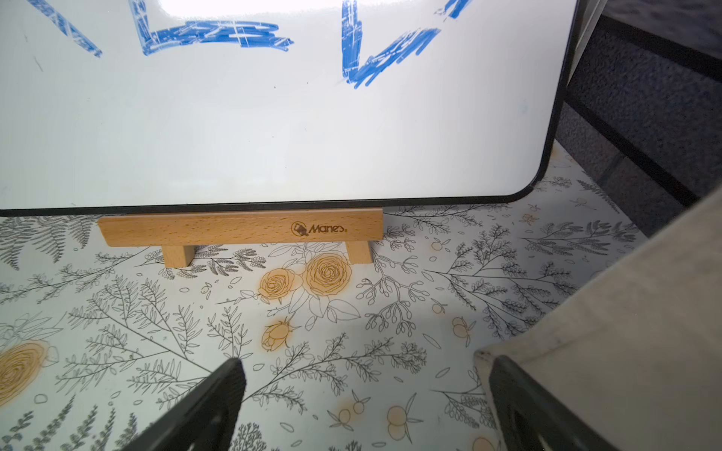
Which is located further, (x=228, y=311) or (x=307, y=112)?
(x=228, y=311)

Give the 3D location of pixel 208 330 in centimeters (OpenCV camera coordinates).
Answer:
(-11.2, 6.9, 18.1)

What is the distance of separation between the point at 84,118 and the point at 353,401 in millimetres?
238

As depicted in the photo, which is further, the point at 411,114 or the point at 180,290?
the point at 180,290

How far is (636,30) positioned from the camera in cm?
28.0

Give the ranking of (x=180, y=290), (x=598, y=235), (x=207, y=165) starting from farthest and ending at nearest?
1. (x=598, y=235)
2. (x=180, y=290)
3. (x=207, y=165)

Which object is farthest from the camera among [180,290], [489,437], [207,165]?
[180,290]

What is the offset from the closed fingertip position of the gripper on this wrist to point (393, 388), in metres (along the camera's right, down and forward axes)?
(0.017, 0.042, 0.060)

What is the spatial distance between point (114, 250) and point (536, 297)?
0.36 meters

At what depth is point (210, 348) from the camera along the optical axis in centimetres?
17.3

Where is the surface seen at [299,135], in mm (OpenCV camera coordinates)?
(-43, -56, 167)

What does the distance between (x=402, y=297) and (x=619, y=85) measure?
0.36 meters

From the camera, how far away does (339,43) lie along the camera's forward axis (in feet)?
0.49

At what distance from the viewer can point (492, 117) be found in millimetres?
164

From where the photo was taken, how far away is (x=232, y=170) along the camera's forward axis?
0.17m

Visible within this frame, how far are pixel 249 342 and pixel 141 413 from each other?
6.5cm

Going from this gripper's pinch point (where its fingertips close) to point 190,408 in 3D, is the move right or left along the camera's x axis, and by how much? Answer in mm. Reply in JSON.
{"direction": "left", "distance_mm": 49}

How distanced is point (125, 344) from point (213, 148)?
0.468 feet

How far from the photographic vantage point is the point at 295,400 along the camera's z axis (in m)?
0.15

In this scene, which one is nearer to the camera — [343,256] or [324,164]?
[324,164]

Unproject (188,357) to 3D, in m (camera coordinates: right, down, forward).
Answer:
(-0.118, 0.082, 0.170)

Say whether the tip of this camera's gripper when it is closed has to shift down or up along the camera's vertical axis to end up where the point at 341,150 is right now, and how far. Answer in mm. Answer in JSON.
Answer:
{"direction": "up", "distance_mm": 99}

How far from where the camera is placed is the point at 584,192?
0.26 meters

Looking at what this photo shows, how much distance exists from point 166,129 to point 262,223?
8.4 cm

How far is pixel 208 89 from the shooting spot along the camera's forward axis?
157 millimetres

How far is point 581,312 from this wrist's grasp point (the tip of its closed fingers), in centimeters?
8.6

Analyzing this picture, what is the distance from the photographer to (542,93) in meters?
0.16
